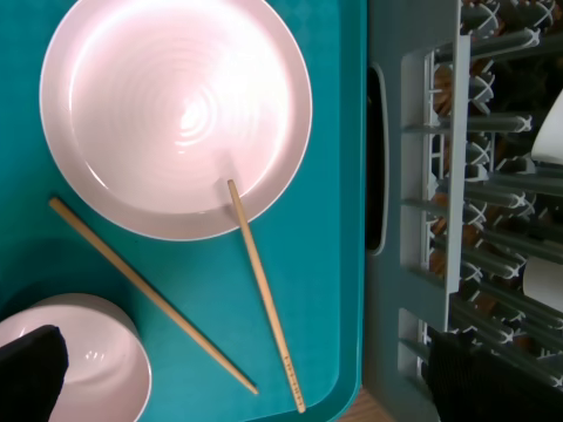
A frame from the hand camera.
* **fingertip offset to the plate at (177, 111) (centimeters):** 5.2 left, 1.5 up, 21.2 forward
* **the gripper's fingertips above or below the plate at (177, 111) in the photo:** below
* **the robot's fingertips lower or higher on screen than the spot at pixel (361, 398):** higher
